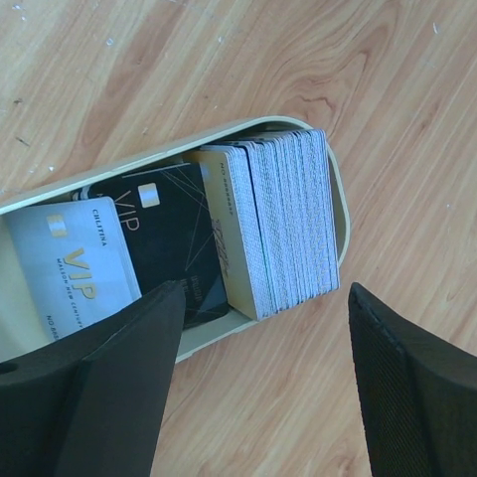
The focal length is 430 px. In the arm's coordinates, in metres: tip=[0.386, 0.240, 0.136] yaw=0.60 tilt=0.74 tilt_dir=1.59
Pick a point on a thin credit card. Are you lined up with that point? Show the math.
Thin credit card: at (70, 243)
Spot straight below the gripper: (193, 234)
Offset right in the picture ≈ -0.059 m
Offset up in the picture ≈ 0.001 m
Picture right, in the arm's axes = (cos(yaw), sin(yaw)) = (cos(0.60), sin(0.60)) = (0.825, 0.565)
Picture up, in the arm's axes = (-sin(yaw), cos(yaw)) = (-0.565, 0.825)
Move = offset right * picture right + offset up * picture up = -0.059 * (0.825, 0.565) + 0.001 * (-0.565, 0.825) = (-0.049, -0.033) m
Target = tip + move = (0.386, 0.240) + (-0.049, -0.033) = (0.337, 0.207) m
Length of the move = sqrt((-0.049)^2 + (-0.033)^2) = 0.059 m
Lined up (within 0.02 m)? 0.059 >= 0.02, so no
